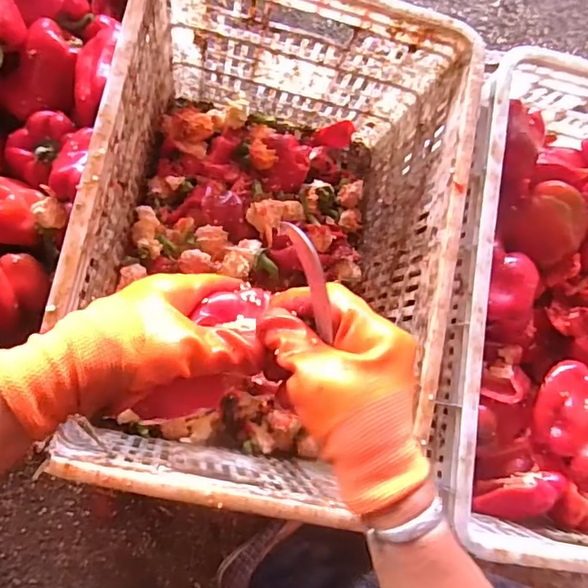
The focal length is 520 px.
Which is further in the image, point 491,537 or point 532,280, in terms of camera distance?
point 532,280

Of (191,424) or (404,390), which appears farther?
(191,424)

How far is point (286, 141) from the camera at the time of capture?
2.391 feet

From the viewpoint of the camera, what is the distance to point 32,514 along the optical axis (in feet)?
2.14

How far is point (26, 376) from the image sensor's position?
269 mm

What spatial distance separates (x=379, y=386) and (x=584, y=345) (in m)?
0.44

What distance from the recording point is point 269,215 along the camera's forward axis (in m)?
0.66

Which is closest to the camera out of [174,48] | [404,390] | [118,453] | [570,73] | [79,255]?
[404,390]

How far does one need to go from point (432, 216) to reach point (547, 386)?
0.24 m

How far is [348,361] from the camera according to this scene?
0.995 ft

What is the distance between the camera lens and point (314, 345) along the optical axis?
0.32m

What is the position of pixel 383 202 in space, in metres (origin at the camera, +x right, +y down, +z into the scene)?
(0.118, -0.123, 0.708)

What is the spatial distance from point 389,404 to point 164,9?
0.50 meters

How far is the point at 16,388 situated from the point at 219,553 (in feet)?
1.71

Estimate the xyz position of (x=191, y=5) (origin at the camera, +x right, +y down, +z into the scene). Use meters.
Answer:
(-0.113, -0.313, 0.565)

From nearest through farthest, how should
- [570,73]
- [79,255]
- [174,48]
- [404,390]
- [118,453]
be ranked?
[404,390] → [79,255] → [118,453] → [570,73] → [174,48]

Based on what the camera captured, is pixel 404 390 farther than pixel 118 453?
No

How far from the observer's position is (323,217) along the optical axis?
74.3 cm

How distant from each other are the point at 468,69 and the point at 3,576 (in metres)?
0.82

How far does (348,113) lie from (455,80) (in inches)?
7.17

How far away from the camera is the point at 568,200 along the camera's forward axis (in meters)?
0.63

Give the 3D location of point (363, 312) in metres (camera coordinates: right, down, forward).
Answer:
(0.041, 0.011, 0.312)

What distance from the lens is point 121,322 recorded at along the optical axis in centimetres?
29.8
